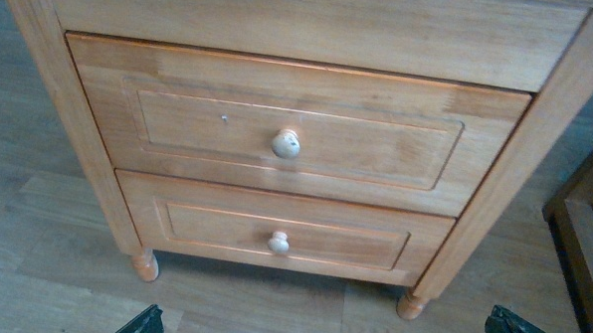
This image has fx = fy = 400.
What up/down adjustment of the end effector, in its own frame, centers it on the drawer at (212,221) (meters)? down: 0.162m
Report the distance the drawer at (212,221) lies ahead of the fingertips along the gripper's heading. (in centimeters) about 33.6cm
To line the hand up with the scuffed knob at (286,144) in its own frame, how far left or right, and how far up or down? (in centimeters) left: 0.8cm, down: 4.1cm
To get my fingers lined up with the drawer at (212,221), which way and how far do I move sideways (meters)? left: 0.096m
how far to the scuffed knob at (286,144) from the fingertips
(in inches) about 10.3in
